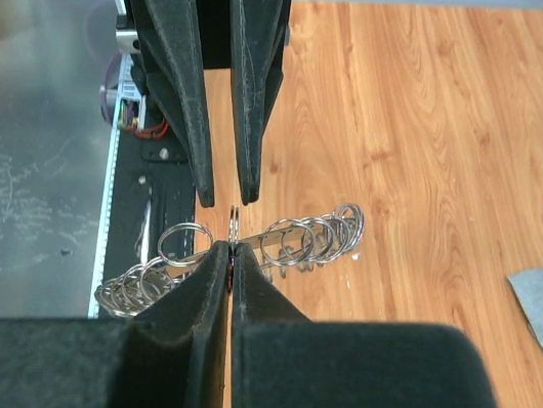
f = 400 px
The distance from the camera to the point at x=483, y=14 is 76.8 cm.
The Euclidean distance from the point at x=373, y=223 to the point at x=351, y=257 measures 6.3 cm.
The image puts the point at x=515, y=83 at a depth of 71.5 cm.
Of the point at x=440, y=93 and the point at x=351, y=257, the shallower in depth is the point at x=351, y=257.
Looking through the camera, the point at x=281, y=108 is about 64.3 cm away.
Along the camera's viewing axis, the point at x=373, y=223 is 58.9 cm out.
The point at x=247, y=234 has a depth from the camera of 56.2 cm.
